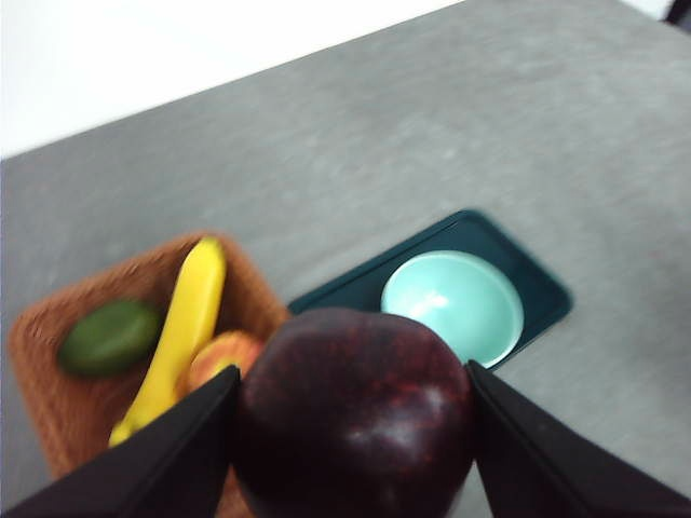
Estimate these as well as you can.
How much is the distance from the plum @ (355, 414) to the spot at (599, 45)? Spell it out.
Thirty-six inches
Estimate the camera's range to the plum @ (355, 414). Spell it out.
Four inches
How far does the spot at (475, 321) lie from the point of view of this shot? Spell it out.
Nineteen inches
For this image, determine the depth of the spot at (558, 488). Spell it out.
Three inches
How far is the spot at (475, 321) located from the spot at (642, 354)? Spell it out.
Seven inches
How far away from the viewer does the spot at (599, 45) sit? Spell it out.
Thirty-two inches
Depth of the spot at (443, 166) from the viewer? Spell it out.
Twenty-five inches
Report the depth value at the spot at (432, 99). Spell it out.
Twenty-eight inches
